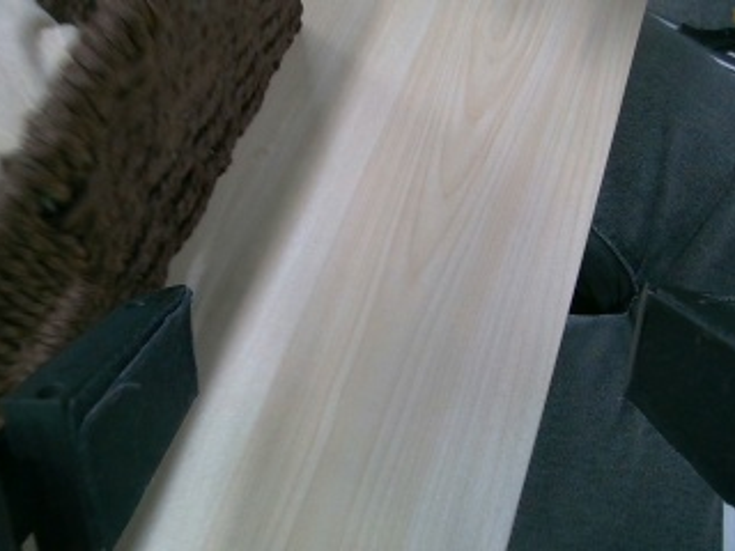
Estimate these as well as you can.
How much larger is the depth of point (630, 301) than that of point (437, 529) in inches? Number only. Answer: 7.4
how far is it point (437, 529) to point (1, 389)
Answer in inches. Number only. Answer: 6.1
Depth of point (240, 207) from the viewer in inches? Number only. Answer: 7.9
